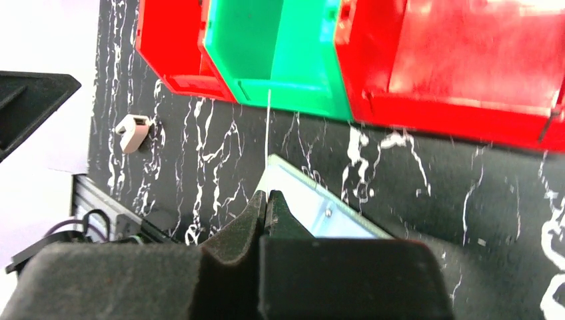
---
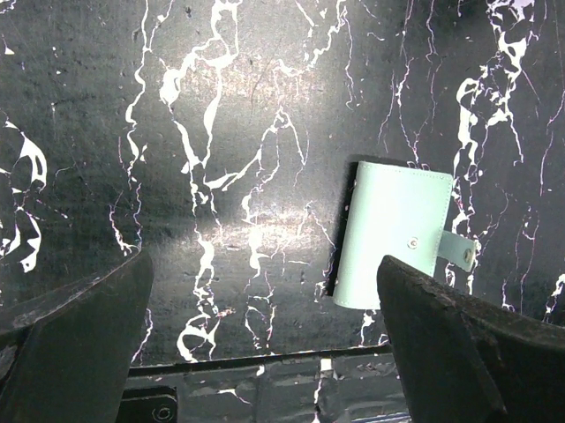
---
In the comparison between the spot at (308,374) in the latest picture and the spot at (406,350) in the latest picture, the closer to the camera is the spot at (406,350) in the latest picture.
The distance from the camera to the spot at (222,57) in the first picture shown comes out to 24.0 centimetres.
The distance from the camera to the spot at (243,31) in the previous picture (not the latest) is 24.8 centimetres.
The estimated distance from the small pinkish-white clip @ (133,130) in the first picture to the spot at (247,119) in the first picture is 21.4 centimetres.
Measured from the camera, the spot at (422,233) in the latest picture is 28.1 centimetres away.
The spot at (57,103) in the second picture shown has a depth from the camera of 20.9 centimetres.
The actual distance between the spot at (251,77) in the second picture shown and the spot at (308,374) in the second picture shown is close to 22.6 centimetres.
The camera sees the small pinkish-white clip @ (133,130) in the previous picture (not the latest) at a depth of 42.8 centimetres.
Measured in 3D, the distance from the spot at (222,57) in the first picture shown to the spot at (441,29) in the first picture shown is 16.6 centimetres.
